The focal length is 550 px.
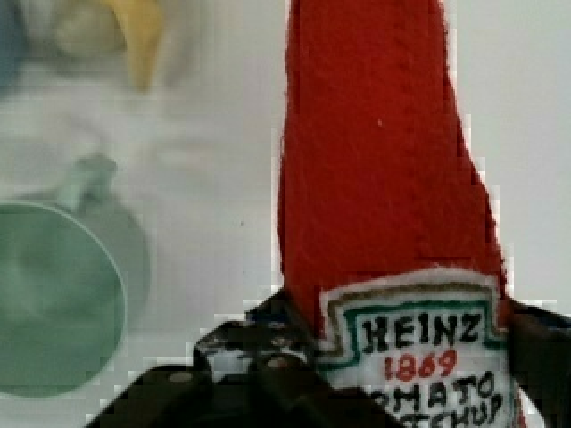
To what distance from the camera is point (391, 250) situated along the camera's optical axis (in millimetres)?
129

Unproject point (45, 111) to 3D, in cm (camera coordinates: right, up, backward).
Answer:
(-16.7, 7.1, -38.4)

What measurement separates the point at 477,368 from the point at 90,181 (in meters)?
0.31

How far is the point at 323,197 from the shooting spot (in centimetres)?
13.2

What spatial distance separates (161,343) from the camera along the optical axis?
14.70 inches

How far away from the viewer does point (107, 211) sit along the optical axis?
378 millimetres

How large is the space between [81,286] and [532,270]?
1.000 feet

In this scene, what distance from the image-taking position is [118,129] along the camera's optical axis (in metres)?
0.38

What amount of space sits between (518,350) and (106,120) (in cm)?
32.0

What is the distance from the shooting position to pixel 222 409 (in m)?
0.10

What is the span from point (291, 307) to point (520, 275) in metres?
0.29

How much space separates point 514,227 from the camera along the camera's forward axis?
376mm

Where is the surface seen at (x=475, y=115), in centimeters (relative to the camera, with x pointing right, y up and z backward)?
(13.1, 6.8, -37.9)

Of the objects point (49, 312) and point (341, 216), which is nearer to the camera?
point (341, 216)

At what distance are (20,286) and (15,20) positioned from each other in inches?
7.30

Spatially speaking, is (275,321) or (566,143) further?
(566,143)

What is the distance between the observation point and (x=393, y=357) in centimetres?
12.6

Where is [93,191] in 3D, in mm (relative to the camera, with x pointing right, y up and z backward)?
(-132, 15, -380)

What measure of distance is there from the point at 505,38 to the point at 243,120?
19.1cm

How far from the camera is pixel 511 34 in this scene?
15.06 inches

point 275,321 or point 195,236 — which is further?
point 195,236
